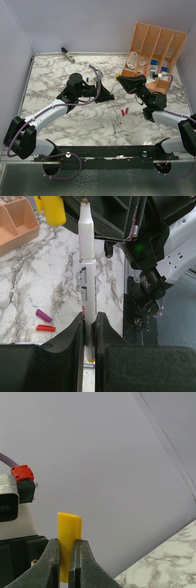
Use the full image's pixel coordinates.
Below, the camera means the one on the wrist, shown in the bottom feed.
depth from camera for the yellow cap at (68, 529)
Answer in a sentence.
The yellow cap at (68, 529) lies at roughly 14.0 cm from the camera.
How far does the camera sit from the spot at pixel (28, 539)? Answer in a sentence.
By my estimate, the spot at pixel (28, 539) is 22.5 cm from the camera.
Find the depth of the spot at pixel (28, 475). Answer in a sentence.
Seen from the camera, the spot at pixel (28, 475) lies at a depth of 24.3 cm.
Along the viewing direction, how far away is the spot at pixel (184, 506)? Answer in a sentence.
In this image, the depth of the spot at pixel (184, 506) is roughly 90.6 cm.
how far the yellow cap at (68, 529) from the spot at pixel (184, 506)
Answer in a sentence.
As the crow flies, the yellow cap at (68, 529) to the spot at pixel (184, 506) is 82.9 cm.
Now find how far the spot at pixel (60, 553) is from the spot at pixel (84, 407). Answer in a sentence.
The direct distance between the spot at pixel (84, 407) and the spot at pixel (60, 553) works out to 73.6 cm.
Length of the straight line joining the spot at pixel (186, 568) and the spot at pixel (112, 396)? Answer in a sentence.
The distance separating the spot at pixel (186, 568) and the spot at pixel (112, 396) is roughly 55.7 cm.
